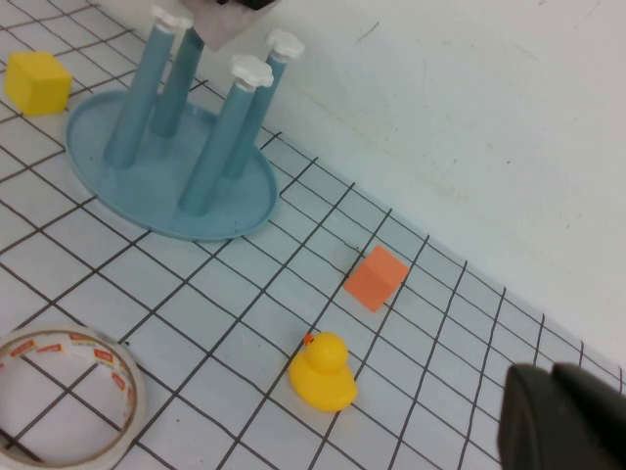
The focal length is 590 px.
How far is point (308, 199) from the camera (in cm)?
56.4
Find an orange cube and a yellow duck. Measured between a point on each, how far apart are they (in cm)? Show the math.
Orange cube: pixel (381, 273), depth: about 48.4 cm
Yellow duck: pixel (320, 376), depth: about 39.7 cm
Gap in the image plane: about 8.3 cm
Depth gap = 48.4 - 39.7 = 8.7 cm
Total distance = sqrt(gap in the image plane^2 + depth gap^2) = sqrt(8.3^2 + 8.7^2) = 12.0 cm
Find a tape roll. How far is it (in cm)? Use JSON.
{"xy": [53, 338], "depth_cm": 33.9}
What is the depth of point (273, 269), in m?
0.478
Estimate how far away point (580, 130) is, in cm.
51.9
